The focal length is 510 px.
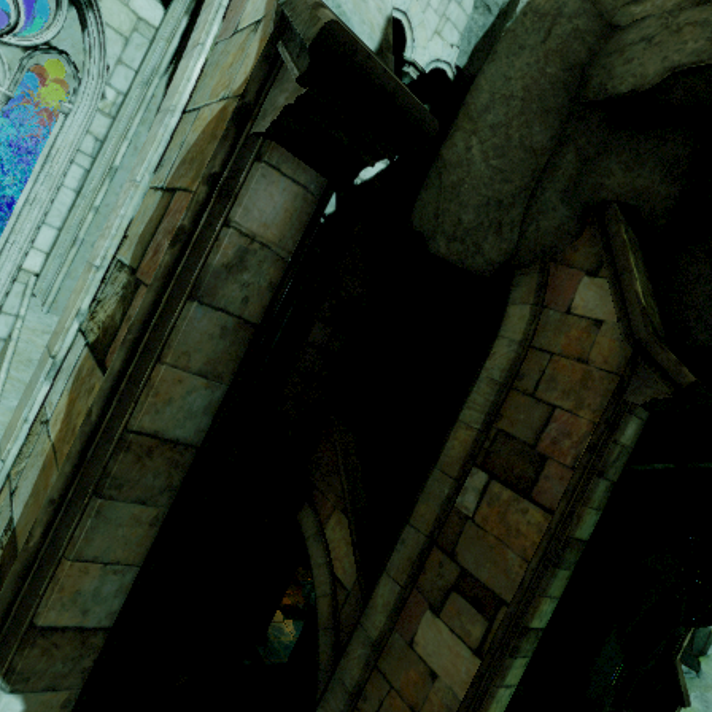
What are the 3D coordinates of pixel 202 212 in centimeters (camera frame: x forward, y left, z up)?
(294, 91, 86)

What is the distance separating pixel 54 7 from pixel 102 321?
230 inches

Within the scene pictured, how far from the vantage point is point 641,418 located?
681cm

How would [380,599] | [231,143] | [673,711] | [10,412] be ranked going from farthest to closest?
[673,711] → [380,599] → [10,412] → [231,143]

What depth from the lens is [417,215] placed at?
28.4ft

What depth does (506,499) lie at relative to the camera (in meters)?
7.32

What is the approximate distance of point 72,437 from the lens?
3259 millimetres

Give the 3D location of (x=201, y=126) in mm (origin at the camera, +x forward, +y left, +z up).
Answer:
(3560, 1126, 1670)

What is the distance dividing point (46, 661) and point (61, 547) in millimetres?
702

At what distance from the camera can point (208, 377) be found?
3.09 meters

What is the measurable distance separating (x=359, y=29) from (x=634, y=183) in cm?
575

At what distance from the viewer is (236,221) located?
288 cm

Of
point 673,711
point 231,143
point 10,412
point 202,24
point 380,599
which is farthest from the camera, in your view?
point 673,711

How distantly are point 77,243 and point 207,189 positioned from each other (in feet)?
16.5

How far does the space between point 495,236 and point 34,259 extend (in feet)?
22.9

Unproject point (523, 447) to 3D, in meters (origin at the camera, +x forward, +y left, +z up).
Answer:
(7.38, -2.36, -1.27)

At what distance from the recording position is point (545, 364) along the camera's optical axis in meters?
7.54

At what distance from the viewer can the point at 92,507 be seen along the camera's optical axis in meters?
2.94

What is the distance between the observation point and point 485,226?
834 cm

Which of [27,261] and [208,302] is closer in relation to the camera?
[208,302]

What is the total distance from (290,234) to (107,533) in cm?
211

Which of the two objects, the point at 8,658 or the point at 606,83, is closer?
the point at 8,658
